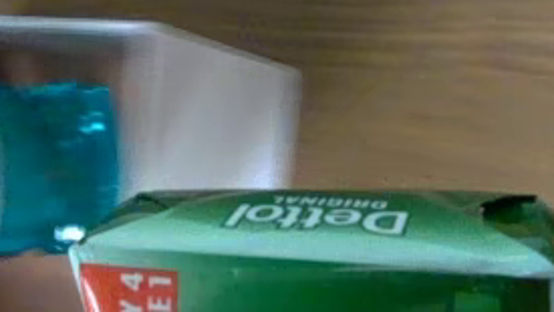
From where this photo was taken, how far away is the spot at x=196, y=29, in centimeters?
30.0 centimeters from the camera.
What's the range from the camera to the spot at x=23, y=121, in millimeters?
I'd say 252 millimeters.
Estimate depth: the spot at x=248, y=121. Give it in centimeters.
24.8 centimeters.
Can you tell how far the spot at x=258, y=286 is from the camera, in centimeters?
It's about 6.9 centimeters away.
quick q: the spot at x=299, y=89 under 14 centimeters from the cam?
no
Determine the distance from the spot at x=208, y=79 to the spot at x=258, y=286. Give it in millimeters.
They're about 160 millimeters apart.
